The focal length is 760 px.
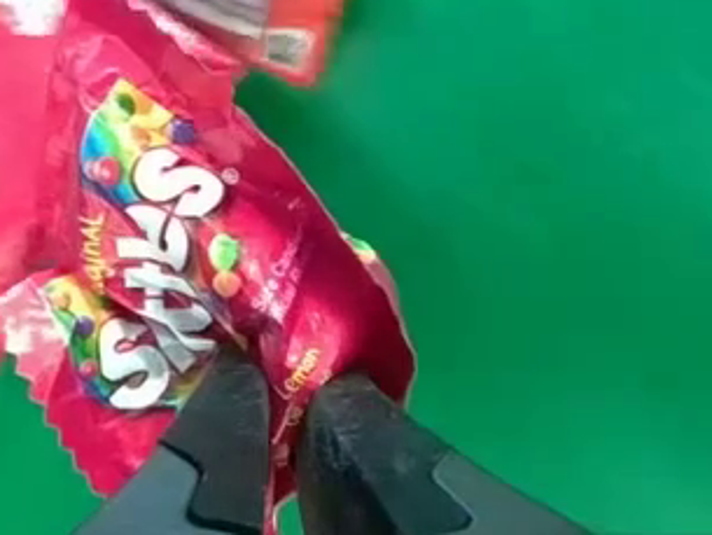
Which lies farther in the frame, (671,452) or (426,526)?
(671,452)

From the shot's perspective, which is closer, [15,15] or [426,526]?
[426,526]

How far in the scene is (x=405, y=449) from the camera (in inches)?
3.01

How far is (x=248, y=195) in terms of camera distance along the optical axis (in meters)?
0.10

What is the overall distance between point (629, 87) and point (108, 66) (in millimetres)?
80

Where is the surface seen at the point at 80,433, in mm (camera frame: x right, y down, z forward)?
(-43, 26, 114)

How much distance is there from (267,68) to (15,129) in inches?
1.75

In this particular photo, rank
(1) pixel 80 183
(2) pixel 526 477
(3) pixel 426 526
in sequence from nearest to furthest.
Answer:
(3) pixel 426 526, (1) pixel 80 183, (2) pixel 526 477

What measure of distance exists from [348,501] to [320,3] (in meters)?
0.08

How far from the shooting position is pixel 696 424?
0.421ft

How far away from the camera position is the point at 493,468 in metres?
0.13

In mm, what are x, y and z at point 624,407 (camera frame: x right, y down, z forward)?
(42, 22, 130)

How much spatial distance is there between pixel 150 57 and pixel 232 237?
0.03 metres

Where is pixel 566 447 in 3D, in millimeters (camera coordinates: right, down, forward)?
(34, 29, 132)

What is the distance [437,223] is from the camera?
0.430 ft

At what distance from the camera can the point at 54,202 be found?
0.12 metres

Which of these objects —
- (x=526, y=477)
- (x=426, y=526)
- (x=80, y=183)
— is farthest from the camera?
(x=526, y=477)

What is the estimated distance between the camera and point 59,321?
0.384ft

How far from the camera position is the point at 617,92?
0.12 metres

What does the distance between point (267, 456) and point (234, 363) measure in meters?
0.03

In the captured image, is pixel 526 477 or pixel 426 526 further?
pixel 526 477

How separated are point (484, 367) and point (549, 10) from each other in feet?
0.19

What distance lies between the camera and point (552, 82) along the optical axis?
0.13m
